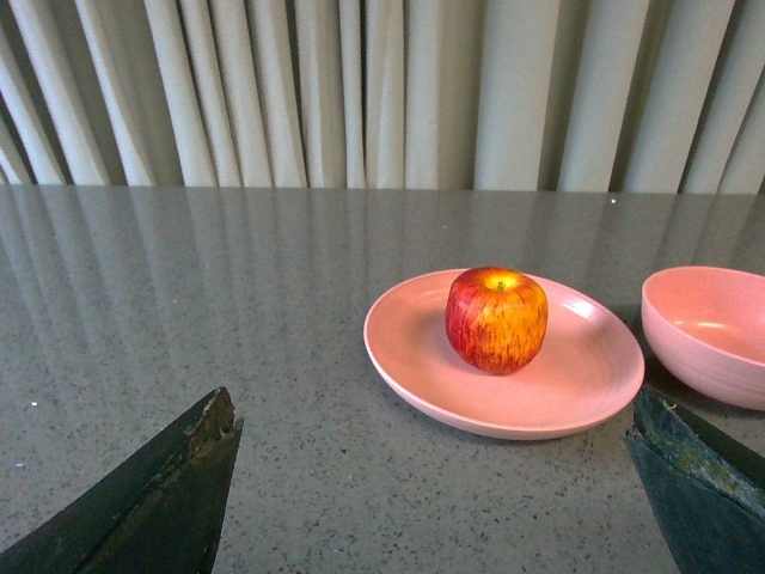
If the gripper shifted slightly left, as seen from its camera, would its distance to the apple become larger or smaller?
larger
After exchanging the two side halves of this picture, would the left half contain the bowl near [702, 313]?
yes
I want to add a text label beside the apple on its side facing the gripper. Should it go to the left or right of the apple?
left
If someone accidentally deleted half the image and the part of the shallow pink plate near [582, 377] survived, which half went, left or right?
left
